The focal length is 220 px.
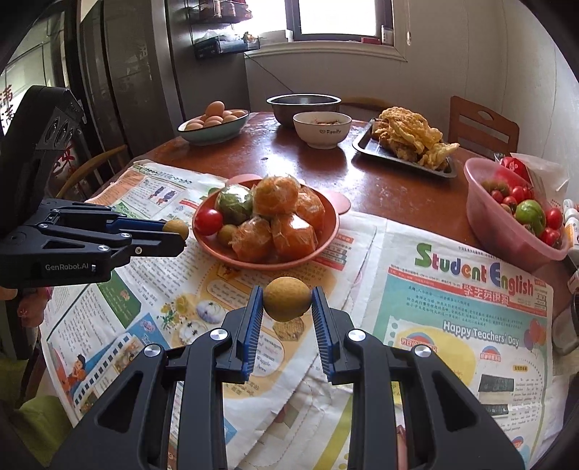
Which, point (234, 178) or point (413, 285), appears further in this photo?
point (234, 178)

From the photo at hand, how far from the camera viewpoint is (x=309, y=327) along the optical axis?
161 mm

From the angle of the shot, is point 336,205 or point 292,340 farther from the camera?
point 336,205

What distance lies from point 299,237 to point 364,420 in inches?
5.78

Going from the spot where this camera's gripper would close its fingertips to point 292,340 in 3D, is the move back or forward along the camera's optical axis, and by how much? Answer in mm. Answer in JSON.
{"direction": "forward", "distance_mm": 25}

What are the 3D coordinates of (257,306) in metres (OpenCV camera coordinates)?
(-0.014, 0.032, 0.102)

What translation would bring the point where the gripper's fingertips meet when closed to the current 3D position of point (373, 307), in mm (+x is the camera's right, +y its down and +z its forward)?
(71, 20, 39)

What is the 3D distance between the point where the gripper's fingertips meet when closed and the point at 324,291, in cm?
6.3

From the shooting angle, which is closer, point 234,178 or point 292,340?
point 292,340

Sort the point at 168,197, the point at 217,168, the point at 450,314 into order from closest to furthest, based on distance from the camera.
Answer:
the point at 450,314 < the point at 168,197 < the point at 217,168

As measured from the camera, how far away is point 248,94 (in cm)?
111.1

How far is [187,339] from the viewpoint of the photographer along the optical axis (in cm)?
15.6

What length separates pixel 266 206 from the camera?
189 millimetres

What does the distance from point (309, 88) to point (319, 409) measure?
131.1 cm

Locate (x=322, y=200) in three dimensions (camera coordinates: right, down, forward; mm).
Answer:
(39, -42, 239)

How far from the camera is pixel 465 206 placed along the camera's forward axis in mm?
256

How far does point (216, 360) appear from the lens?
0.067 meters

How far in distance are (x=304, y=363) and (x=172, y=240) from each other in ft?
0.428

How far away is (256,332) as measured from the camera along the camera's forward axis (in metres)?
0.090

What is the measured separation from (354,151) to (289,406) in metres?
0.409

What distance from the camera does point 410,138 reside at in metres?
0.311

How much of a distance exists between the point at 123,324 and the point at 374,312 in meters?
0.232

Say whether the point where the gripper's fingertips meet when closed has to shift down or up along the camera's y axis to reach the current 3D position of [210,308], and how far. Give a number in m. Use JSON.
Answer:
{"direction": "down", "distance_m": 0.024}

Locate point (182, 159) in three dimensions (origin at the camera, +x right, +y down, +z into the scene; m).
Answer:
(-0.221, -0.167, 0.415)

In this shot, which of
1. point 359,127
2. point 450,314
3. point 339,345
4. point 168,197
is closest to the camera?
point 339,345

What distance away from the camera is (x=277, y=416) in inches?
4.48

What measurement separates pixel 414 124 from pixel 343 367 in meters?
0.417
